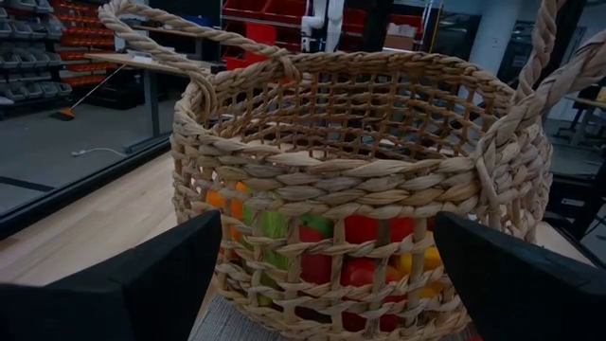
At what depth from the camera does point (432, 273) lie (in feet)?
0.58

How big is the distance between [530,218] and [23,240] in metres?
0.48

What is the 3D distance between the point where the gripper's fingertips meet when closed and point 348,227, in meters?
0.06

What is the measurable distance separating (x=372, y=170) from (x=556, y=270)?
89 millimetres

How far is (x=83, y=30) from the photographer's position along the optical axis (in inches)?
158.30

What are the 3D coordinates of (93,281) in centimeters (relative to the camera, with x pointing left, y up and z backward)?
(4.1, -2.1, -5.8)

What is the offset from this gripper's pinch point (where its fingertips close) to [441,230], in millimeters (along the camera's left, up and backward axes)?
(-36, 0, 6)

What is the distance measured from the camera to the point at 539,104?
0.13m

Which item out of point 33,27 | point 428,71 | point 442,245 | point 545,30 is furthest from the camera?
point 33,27

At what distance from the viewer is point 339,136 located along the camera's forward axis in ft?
1.32

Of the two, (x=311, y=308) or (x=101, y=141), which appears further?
(x=101, y=141)

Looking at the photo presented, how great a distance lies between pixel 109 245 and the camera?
350 mm

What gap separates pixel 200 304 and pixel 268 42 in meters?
2.58

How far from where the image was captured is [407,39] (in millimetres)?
3175

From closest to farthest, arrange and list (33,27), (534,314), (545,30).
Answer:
(534,314) < (545,30) < (33,27)

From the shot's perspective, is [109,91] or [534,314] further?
[109,91]

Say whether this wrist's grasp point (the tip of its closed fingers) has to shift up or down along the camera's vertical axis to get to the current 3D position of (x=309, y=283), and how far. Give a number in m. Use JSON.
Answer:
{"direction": "down", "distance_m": 0.046}

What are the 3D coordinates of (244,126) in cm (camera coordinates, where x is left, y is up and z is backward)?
(6.8, 5.3, -34.3)

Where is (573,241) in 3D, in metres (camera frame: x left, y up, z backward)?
(-0.445, -0.112, -0.504)

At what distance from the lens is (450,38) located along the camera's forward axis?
4.73 meters

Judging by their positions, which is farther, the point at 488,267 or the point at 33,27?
the point at 33,27

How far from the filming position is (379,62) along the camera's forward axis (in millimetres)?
344

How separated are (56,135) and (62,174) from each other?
3.356 ft

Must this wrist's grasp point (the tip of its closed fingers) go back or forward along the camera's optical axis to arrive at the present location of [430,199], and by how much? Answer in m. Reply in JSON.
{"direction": "forward", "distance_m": 0.042}

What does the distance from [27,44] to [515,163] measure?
4901 mm

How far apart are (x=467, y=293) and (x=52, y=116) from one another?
15.837 feet

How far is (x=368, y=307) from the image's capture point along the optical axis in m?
0.18
